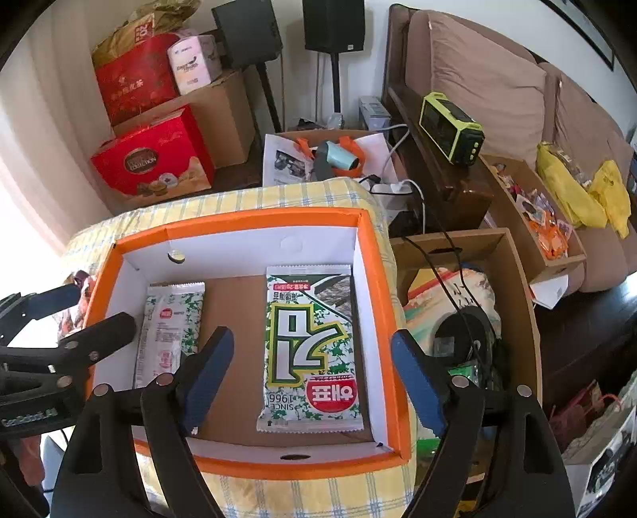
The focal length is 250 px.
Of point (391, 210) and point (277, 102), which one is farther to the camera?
point (277, 102)

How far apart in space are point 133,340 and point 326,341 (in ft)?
0.617

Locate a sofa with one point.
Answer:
(498, 92)

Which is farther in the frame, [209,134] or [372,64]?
[372,64]

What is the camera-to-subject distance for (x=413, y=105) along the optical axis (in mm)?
535

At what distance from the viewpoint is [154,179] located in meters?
0.548

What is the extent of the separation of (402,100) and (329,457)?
2.580ft

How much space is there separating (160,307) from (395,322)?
8.62 inches

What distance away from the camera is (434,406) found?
6.3 centimetres

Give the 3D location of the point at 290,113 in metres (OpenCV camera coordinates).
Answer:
(-0.089, -0.610, 0.853)

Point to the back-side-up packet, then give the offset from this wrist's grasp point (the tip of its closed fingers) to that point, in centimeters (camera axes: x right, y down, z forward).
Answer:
(167,331), offset (-13.8, 2.7, 6.9)

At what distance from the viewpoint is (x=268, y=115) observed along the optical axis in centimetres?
80.1

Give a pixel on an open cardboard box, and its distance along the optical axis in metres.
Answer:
[470,303], 0.351 metres

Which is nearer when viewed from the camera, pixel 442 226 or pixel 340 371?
pixel 340 371

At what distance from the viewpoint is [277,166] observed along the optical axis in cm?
56.8

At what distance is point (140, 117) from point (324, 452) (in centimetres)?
78.2

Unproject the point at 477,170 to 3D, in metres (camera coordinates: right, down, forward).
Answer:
(0.304, -0.173, 0.350)

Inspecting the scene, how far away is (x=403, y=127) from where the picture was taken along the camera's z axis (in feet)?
2.007

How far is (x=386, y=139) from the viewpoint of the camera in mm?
650

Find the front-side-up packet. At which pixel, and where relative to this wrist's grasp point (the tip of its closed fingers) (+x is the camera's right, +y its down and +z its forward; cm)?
(311, 347), offset (-0.2, 2.9, 5.7)

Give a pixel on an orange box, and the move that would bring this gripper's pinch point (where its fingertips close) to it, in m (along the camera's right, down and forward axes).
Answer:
[382,287], offset (0.042, -0.023, 0.016)

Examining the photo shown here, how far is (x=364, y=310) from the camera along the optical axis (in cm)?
18.1
